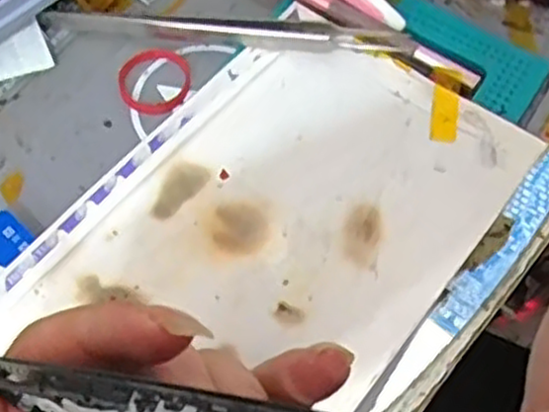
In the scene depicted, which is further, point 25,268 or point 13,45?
point 13,45

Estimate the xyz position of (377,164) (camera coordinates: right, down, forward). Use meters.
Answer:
(0.038, -0.016, 0.284)

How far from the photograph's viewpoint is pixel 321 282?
0.258 meters

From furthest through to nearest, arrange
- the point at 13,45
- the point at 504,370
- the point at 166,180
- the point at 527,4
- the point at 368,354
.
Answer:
1. the point at 504,370
2. the point at 527,4
3. the point at 13,45
4. the point at 166,180
5. the point at 368,354

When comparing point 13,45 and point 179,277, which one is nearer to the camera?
point 179,277

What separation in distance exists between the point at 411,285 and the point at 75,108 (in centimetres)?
14.8

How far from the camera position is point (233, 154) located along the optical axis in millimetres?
281

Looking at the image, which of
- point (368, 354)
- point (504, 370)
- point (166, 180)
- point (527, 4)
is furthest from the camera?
point (504, 370)

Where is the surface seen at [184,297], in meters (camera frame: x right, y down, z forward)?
(-0.030, 0.031, 0.252)

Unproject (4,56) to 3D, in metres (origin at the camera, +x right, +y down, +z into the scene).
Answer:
(-0.109, -0.060, 0.299)

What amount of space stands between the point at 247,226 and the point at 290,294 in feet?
0.096

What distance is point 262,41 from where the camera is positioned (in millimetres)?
307

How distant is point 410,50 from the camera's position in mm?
312

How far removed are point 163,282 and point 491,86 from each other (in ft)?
0.515

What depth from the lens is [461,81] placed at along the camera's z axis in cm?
30.8

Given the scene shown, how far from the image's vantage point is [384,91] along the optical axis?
30.3 centimetres

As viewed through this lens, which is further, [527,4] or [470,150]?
[527,4]

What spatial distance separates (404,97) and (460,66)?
0.093ft

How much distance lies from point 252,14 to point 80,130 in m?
0.094

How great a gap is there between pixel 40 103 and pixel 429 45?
0.529 feet

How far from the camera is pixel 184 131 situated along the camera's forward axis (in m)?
0.282

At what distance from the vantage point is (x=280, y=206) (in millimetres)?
272

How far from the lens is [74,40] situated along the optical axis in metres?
0.315
